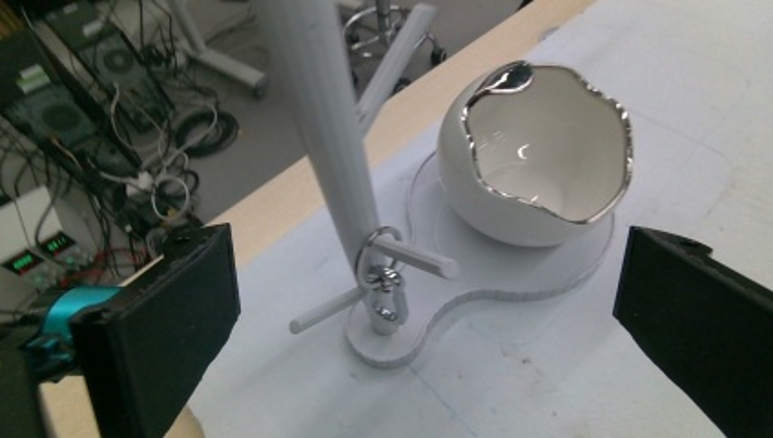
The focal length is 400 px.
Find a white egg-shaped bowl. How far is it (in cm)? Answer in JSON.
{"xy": [535, 143], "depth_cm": 32.0}
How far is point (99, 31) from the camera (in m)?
1.220
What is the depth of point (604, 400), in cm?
24.8
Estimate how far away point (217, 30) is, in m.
1.787
